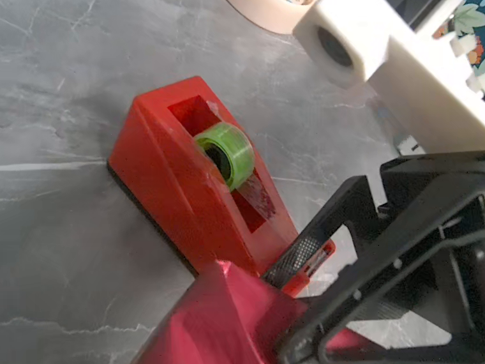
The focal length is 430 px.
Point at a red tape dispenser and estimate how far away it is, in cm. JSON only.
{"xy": [185, 160], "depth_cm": 25.1}
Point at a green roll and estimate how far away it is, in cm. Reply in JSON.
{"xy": [223, 142], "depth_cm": 25.8}
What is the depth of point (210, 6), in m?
0.47
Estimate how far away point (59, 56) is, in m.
0.32
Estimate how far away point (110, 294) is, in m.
0.25
